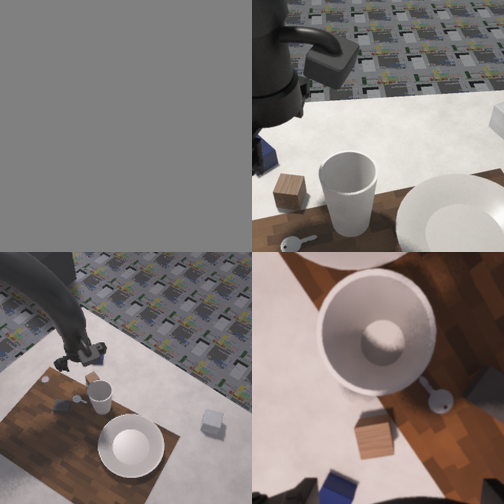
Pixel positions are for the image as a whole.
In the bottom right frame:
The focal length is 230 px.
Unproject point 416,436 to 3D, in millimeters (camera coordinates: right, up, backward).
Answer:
(41, -63, -239)

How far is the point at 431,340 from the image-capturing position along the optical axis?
136mm

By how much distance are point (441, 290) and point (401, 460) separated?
17.1cm

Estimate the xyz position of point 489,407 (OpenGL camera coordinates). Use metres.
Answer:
(0.104, -0.029, -0.213)

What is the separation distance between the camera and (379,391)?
140mm

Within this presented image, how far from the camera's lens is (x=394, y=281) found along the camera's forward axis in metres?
0.138

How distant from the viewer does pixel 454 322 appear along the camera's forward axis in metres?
0.227

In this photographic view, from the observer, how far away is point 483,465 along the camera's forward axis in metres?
0.237

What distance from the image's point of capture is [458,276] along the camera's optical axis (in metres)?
0.223

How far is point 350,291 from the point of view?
0.146 m

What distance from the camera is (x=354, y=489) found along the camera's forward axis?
0.239 meters

